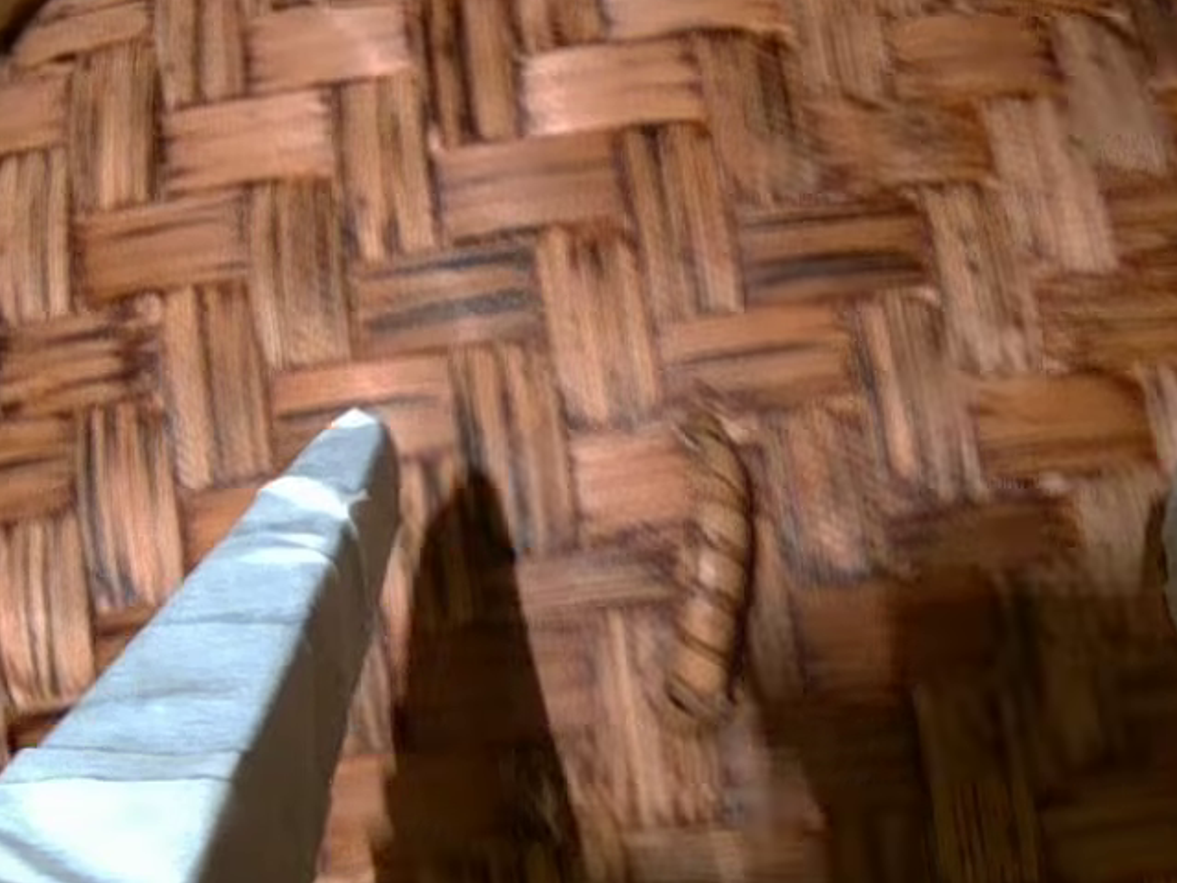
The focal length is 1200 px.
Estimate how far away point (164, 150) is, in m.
0.166
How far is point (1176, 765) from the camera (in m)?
0.153
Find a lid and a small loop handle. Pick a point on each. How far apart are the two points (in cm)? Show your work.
Lid: at (686, 117), depth ≈ 16.3 cm
Small loop handle: at (713, 577), depth ≈ 15.2 cm
Offset in the image plane ≈ 6.2 cm
Depth offset = 16.3 − 15.2 = 1.1 cm
Total distance = √(offset in the image plane² + depth offset²) = √(6.2² + 1.1²) = 6.3 cm
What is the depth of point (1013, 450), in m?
0.156
